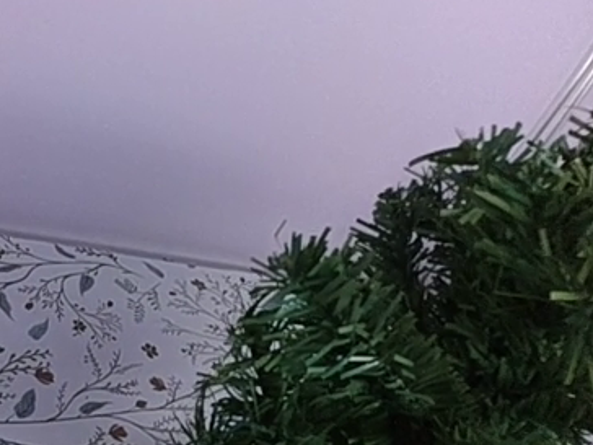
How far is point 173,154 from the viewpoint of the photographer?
0.577 m

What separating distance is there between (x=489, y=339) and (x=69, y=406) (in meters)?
0.337

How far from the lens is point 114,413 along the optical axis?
0.408m

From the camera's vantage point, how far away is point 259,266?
759 millimetres

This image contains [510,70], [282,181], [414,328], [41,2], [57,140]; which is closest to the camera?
[414,328]

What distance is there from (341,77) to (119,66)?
0.260 m

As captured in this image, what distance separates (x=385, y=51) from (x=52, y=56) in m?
0.377

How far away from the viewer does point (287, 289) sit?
0.170 metres

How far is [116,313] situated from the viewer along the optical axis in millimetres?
506

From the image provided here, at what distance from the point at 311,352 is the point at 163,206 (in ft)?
1.557

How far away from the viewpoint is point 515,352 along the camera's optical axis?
16.2 centimetres

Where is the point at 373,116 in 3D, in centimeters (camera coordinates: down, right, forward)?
(-13.4, 10.0, 69.8)

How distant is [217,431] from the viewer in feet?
0.561

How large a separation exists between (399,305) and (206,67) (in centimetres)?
41.2

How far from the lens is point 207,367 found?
1.715 ft

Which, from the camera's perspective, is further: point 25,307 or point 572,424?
point 25,307

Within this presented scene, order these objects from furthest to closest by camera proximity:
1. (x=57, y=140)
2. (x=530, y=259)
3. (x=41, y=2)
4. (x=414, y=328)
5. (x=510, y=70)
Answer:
(x=510, y=70) > (x=57, y=140) > (x=41, y=2) > (x=414, y=328) > (x=530, y=259)

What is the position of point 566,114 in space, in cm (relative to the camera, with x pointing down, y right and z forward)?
(-19.1, 47.6, 89.3)

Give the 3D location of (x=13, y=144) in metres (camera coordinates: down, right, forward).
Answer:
(-0.077, -0.262, 0.471)

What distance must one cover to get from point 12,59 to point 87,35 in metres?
0.069

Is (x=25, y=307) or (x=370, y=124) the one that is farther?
(x=370, y=124)

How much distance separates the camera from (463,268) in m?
0.174
